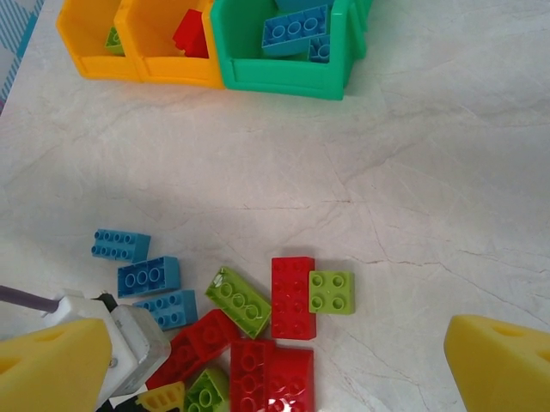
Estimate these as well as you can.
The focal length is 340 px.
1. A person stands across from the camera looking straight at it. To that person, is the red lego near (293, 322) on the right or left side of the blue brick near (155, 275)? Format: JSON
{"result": "left"}
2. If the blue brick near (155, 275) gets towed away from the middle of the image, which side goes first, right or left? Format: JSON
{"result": "left"}
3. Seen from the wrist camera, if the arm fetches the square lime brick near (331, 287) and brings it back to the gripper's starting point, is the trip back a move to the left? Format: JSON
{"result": "yes"}
